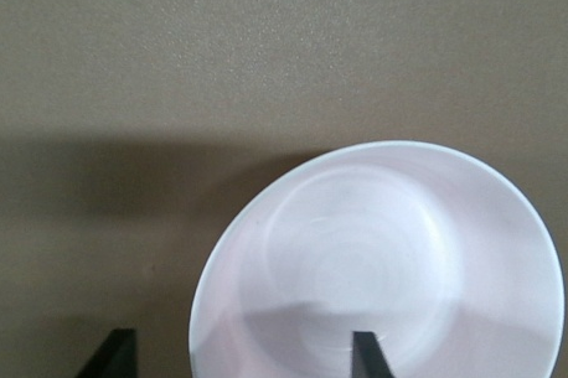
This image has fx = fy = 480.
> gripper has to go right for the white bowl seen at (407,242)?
Yep
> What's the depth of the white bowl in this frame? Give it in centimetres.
19 cm
